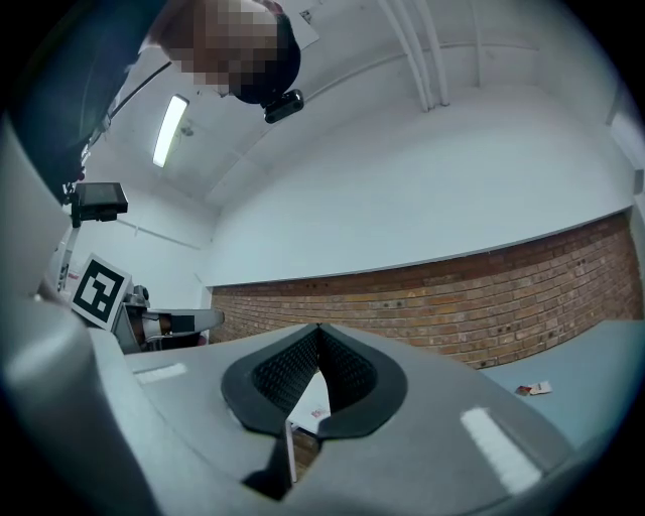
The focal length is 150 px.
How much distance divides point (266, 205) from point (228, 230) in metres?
0.98

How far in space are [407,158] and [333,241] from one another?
811 mm

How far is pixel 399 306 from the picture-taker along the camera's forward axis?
0.82m

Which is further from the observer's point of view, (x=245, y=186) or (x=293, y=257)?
(x=245, y=186)

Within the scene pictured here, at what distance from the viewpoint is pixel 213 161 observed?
1.73 metres

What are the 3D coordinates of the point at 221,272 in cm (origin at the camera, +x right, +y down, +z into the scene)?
(-144.1, 26.2, 192.0)

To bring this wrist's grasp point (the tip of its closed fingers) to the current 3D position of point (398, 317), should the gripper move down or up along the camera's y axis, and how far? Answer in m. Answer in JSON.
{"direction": "down", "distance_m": 0.326}

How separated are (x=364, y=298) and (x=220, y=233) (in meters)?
2.58

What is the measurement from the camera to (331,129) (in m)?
1.46

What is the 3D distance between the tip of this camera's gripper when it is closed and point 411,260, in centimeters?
79.6

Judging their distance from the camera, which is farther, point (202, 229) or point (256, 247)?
point (202, 229)

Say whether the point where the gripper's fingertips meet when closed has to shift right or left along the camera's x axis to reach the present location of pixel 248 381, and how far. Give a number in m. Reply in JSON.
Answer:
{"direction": "left", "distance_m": 0.023}

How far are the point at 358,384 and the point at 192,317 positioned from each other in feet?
0.60

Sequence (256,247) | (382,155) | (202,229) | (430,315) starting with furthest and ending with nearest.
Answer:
(202,229) → (256,247) → (382,155) → (430,315)

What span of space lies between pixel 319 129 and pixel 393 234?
1.53 metres

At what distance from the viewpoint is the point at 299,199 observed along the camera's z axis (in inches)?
54.15

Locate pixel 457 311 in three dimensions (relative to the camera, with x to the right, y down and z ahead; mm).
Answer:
(736, 316, 638)

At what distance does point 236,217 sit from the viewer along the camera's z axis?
2114 mm

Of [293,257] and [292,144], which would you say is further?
[292,144]

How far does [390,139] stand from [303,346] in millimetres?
1474

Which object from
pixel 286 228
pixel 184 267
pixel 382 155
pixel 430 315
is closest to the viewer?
pixel 430 315

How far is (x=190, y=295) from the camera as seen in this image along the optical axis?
204.3 centimetres

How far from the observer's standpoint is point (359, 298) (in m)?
0.97

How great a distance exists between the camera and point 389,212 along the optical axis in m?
0.88

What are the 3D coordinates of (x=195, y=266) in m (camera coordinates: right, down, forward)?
(-2.234, 0.217, 2.198)

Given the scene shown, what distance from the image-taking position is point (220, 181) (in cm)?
209.3

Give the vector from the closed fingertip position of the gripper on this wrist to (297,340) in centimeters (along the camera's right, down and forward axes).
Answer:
(-0.8, 0.0, -2.1)
